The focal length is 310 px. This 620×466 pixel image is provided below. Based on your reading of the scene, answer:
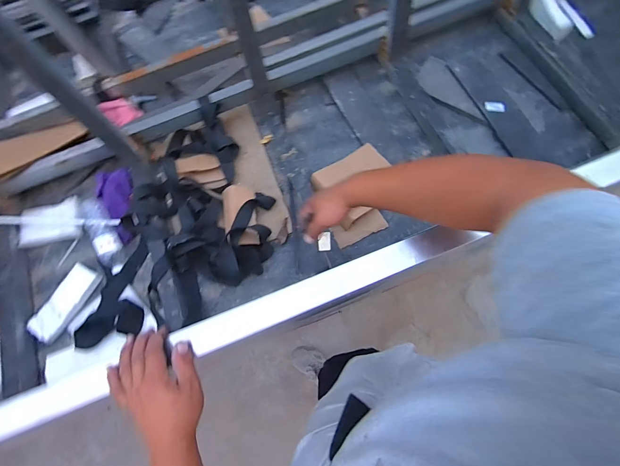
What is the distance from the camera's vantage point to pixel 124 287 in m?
0.85

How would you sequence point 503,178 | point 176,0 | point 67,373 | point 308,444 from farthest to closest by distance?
point 176,0 > point 67,373 > point 308,444 > point 503,178

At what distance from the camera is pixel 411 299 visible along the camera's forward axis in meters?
1.51

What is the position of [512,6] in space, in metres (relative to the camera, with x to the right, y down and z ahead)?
(0.633, -0.705, 0.971)

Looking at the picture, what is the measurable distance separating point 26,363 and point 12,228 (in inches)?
15.00

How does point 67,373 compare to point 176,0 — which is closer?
point 67,373

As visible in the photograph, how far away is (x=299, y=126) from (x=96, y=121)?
0.55 meters

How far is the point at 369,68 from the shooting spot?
3.312ft

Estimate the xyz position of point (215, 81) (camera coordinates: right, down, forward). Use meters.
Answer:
(-0.326, -0.522, 1.074)

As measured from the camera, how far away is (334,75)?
102.1 centimetres

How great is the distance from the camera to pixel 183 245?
83.3 centimetres

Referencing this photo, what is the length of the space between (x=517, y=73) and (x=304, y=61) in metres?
0.68

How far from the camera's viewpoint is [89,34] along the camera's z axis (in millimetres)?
1068

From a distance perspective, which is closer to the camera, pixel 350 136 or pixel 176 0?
pixel 350 136

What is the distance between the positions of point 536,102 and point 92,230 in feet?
4.37

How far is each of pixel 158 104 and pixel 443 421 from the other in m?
1.19

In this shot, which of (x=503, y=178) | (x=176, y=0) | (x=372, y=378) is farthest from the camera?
(x=176, y=0)

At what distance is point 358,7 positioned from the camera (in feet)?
3.45

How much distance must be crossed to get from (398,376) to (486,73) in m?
1.02

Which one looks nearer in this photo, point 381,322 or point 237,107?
point 237,107

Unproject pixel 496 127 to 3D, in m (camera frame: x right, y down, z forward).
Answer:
(0.554, -0.313, 0.924)

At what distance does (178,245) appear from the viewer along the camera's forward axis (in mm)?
824

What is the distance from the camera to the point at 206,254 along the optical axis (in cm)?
87.4
